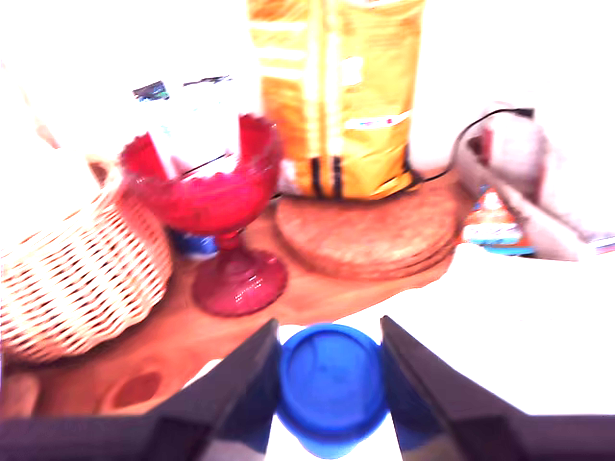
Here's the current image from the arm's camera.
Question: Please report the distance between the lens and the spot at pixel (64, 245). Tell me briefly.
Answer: Depth: 36.5 cm.

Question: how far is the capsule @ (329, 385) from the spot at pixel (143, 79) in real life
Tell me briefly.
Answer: Approximately 47.0 cm.

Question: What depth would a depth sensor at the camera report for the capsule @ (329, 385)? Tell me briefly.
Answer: 11.8 cm or so.

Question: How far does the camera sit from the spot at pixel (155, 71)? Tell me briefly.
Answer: 48.5 cm.

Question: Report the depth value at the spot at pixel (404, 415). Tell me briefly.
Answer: About 10.3 cm from the camera.

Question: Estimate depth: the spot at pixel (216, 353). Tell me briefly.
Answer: Looks like 38.8 cm.

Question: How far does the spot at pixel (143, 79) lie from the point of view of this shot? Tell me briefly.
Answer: Somewhere near 49.1 cm.

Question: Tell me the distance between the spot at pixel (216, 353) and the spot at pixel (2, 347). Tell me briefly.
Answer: roughly 17.6 cm

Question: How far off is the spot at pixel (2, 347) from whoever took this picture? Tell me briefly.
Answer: Roughly 36.3 cm.

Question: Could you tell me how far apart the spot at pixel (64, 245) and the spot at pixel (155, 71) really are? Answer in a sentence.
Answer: It's about 22.7 cm.

